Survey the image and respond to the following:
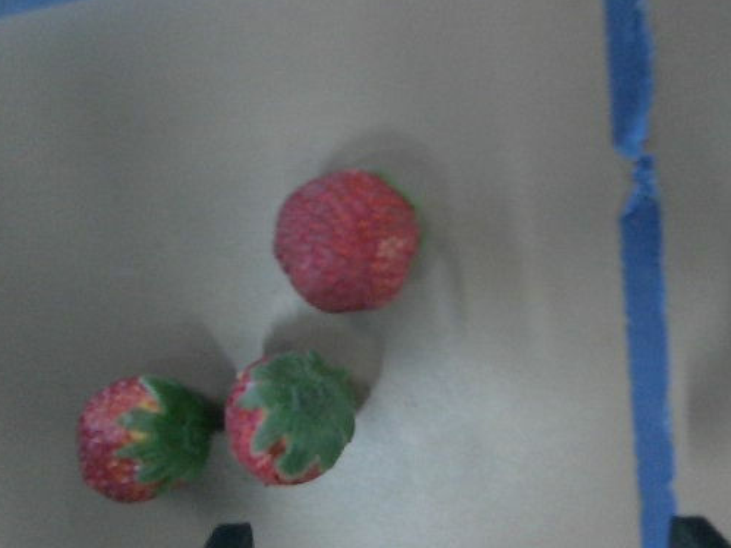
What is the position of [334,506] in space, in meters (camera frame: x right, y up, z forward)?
(-0.008, -0.063, 0.184)

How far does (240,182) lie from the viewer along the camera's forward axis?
0.170 metres

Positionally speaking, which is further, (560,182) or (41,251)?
(41,251)

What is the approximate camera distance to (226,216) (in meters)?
0.172

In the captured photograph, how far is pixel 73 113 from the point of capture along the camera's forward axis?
0.569ft

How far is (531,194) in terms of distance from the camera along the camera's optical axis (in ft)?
0.520

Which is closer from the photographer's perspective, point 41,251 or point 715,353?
point 715,353

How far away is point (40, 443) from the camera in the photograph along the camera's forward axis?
0.195m

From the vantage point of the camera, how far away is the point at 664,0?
0.476 ft

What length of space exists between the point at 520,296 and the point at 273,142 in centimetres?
7.1

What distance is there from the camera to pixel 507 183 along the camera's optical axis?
159 mm

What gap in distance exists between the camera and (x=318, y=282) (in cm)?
13.8

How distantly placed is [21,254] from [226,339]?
0.059 metres

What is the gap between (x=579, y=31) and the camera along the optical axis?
149mm

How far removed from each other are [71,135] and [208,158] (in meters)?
0.036

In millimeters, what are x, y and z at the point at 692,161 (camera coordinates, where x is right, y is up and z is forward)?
(74, 25, 151)

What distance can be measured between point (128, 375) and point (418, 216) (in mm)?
90

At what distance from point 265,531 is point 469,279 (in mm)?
91

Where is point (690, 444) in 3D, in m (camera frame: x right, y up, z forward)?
(0.081, -0.043, 0.164)

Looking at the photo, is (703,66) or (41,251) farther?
(41,251)
